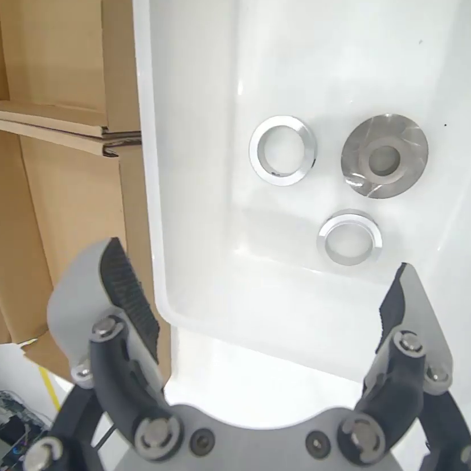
The steel flanged bushing at (386, 151) measures 55 mm across.
The distance from the camera to the steel flanged bushing at (386, 151) is 173 mm.
